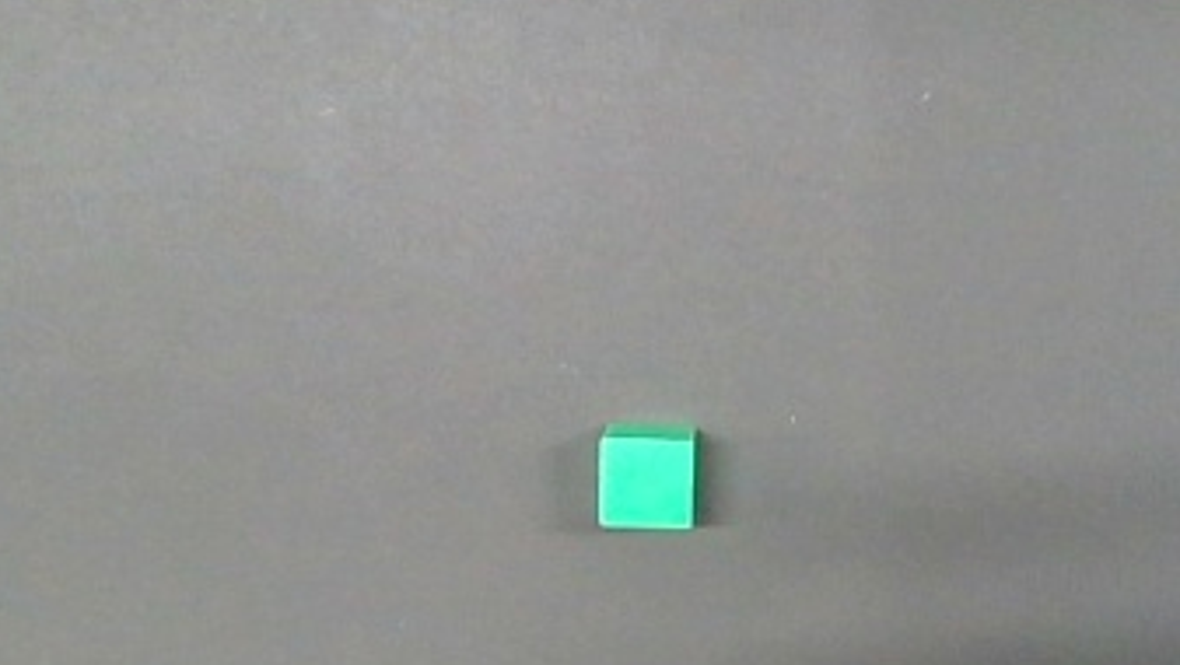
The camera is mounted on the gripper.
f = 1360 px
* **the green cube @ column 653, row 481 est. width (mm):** 42
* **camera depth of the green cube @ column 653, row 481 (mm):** 543
